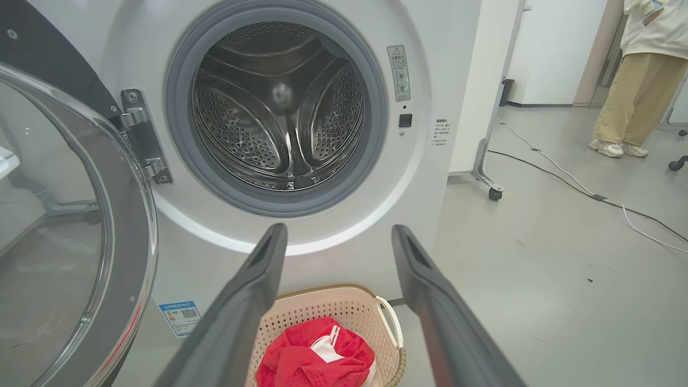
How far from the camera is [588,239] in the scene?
892 millimetres

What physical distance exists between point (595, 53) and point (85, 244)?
4.485 metres

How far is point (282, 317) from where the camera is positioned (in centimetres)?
52.1

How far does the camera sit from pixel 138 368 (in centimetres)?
50.9

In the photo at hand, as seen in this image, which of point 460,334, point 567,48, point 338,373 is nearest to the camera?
point 460,334

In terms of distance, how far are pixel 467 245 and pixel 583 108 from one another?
137.57 inches

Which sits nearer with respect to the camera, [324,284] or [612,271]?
[324,284]

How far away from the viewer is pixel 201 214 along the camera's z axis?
0.444 m

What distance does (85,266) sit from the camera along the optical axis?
0.797 feet

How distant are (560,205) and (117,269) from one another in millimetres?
1417

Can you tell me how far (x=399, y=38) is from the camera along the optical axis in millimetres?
373

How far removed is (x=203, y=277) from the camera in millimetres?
483

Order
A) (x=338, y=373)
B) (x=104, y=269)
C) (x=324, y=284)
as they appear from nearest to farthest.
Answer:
(x=104, y=269) < (x=338, y=373) < (x=324, y=284)

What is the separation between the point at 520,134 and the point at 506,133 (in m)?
0.110

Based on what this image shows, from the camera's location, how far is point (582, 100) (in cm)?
321.3

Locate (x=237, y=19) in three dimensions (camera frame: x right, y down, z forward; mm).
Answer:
(-133, -215, 325)

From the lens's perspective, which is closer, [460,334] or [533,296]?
[460,334]

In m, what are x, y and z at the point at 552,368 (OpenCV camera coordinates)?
(0.423, 0.362, 0.517)

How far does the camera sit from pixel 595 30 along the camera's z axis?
2.790 m

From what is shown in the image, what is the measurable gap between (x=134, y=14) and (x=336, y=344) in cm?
57.8

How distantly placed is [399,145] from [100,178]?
1.296 feet

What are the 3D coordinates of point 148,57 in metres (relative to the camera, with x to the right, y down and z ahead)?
(-0.247, -0.169, 0.326)

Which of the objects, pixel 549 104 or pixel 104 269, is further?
pixel 549 104
